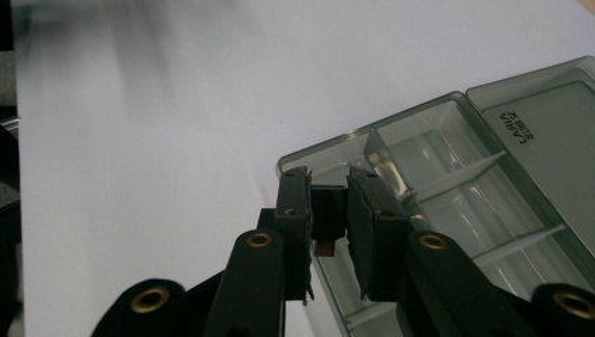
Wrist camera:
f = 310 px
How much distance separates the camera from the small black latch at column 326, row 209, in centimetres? 8.5 centimetres
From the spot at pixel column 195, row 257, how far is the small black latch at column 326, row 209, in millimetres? 152 millimetres
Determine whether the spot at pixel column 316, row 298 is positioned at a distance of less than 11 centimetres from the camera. no
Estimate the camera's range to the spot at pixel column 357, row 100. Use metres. 0.250 metres
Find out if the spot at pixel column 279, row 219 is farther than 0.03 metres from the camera yes
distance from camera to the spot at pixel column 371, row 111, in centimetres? 24.5 centimetres
